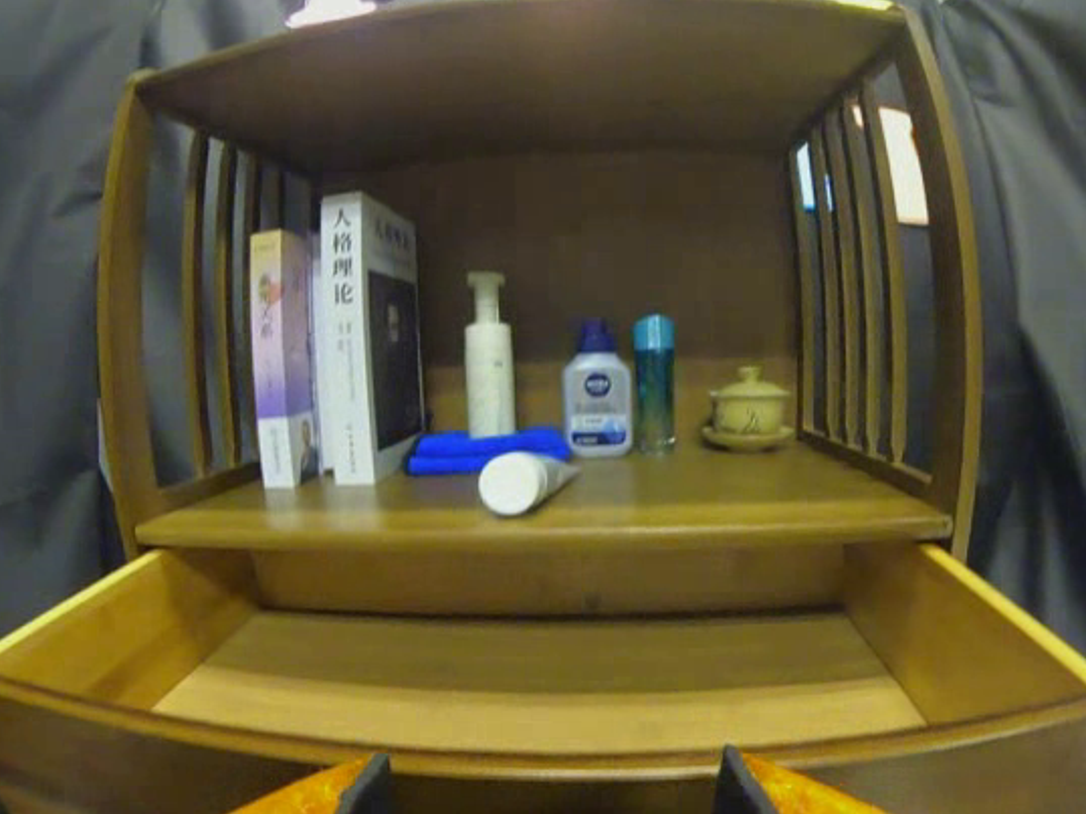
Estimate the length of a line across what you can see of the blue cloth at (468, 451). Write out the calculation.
Actual size ≈ 12.9 cm
Edges: (407, 455), (568, 445)
Apparent size = sqrt((568 - 407)^2 + (455 - 445)^2) = 161 px
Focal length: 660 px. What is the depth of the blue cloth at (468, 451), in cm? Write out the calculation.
Distance = focal length * actual size / apparent size = 660 * 12.9 / 161 = 52.9 cm
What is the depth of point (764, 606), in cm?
47.7
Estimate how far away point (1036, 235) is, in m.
0.83
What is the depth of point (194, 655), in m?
0.39
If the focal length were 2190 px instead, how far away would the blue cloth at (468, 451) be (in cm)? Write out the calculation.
Distance = focal length * actual size / apparent size = 2190 * 12.9 / 161 = 175.5 cm
